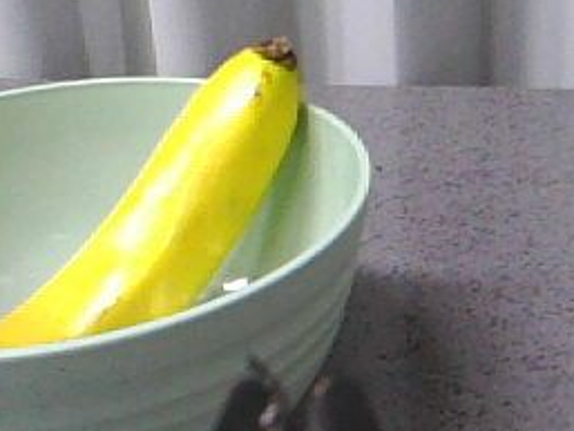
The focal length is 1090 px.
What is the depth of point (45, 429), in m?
0.268
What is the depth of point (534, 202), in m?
0.530
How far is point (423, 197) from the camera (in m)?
0.543
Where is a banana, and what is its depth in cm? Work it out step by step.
Pixel: (173, 228)
Opposite edges: (119, 201), (204, 286)
Apparent span = √((204 − 119)² + (286 − 201)²) = 120 px
Real span ≈ 4.2 cm
Distance from the camera = focal length × real span / apparent span = 1090 × 4.2 / 120 = 38.1 cm
